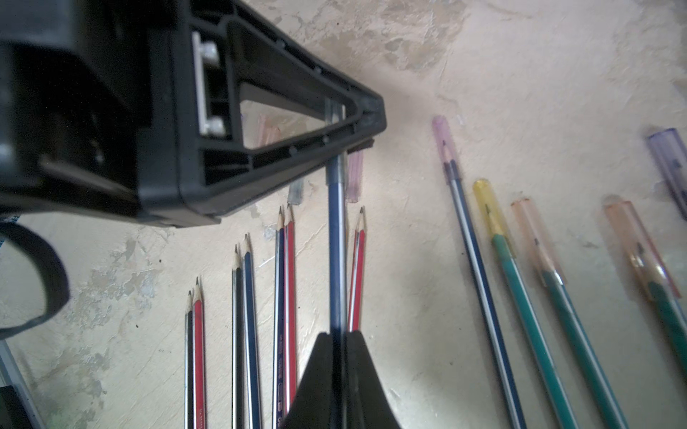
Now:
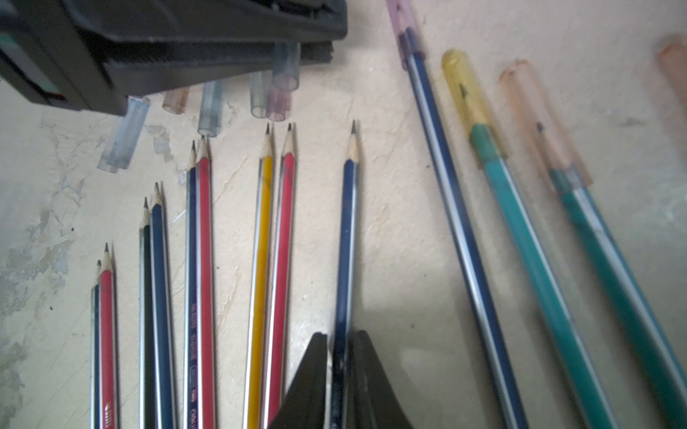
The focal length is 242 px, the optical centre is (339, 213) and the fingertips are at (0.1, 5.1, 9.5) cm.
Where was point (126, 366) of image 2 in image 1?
[212, 380]
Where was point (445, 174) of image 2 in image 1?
[476, 262]
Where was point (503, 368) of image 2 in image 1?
[513, 395]
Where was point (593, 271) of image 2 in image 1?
[567, 337]
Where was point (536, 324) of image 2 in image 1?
[533, 368]
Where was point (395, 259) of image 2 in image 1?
[439, 315]
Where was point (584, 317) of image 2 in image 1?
[562, 366]
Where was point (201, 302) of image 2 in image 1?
[289, 334]
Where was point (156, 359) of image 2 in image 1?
[247, 376]
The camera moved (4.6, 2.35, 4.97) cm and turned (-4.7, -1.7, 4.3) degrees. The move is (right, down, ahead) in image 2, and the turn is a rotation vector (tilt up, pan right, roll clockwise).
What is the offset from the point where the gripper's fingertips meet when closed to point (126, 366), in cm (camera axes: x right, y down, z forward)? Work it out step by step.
In image 1: (212, 380)
Lens distortion: small
Without the rotation = (212, 380) rotated by (4.7, 1.7, -4.3) degrees = (238, 358)
Disparity in x = 238 - 126 = 112 px
Pixels from centre = 238 - 339 = -101 px
Depth = (focal length * move right - pixels from centre * move ahead) / disparity = (242 * 4.6 - (-101) * 4.97) / 112 = (1113.2 - (-501.97)) / 112 = 1615.17 / 112 = 14.4 cm
Right of the camera ~ -12.8 cm
Down from the camera ~ 8.5 cm
From the fingertips = (right, down, depth) - fingertips = (-12.8, 8.5, 14.4) - (0.1, 5.1, 9.5) = (-12.9, 3.4, 4.9) cm
Would the fingertips close on that exact spot? no
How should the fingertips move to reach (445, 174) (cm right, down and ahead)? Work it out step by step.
In image 1: (476, 262)
Lens distortion: small, but non-square pixels can throw off triangulation
Estimated depth ~ 9.1 cm
Right of the camera = (x - centre x) * depth / focal length = (445 - 339) * 9.1 / 242 = 4.0 cm
Down from the camera = (y - centre y) * depth / focal length = (174 - 213) * 9.1 / 242 = -1.5 cm
From the fingertips = (right, down, depth) - fingertips = (4.0, -1.5, 9.1) - (0.1, 5.1, 9.5) = (3.9, -6.6, -0.4) cm
Would the fingertips close on that exact spot? no
